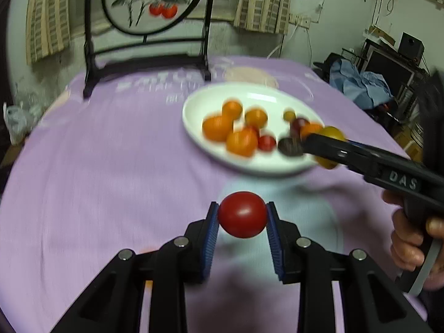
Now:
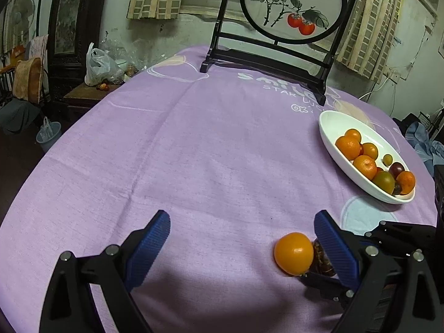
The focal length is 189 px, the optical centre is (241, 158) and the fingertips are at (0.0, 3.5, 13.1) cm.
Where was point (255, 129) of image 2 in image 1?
[121, 146]
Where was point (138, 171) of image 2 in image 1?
[41, 225]
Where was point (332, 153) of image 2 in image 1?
[196, 141]
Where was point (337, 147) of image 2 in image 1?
[202, 133]
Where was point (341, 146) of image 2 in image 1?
[207, 130]
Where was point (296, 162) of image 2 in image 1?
[160, 165]
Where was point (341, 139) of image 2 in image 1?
[207, 121]
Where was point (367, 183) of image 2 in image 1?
[244, 161]
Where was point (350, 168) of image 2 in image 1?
[217, 153]
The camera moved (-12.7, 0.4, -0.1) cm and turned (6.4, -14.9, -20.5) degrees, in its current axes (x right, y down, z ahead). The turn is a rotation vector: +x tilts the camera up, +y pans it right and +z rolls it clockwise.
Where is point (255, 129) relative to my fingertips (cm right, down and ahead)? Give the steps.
Same point in image 1: (121, 146)
Lens distortion: too large to triangulate
Depth by eye ~ 29.2 cm
Right of the camera = (x - centre x) * depth / focal length = (255 - 241) * 29.2 / 189 = 2.2 cm
Down from the camera = (y - centre y) * depth / focal length = (129 - 158) * 29.2 / 189 = -4.5 cm
Offset = (right, down, depth) - fingertips = (2.2, -4.5, 29.2) - (0.0, 3.5, 13.1) = (2.2, -8.0, 16.1) cm
Would closing now pinch that exact spot? no
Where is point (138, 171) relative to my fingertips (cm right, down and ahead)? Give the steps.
Same point in image 1: (41, 225)
Lens distortion: too large to triangulate
Depth by eye ~ 18.0 cm
Right of the camera ~ -11.0 cm
Down from the camera ~ 1.3 cm
Offset = (right, down, depth) - fingertips = (-11.0, 1.3, 18.0) - (0.0, 3.5, 13.1) = (-11.0, -2.2, 4.9) cm
Would closing now pinch that exact spot? no
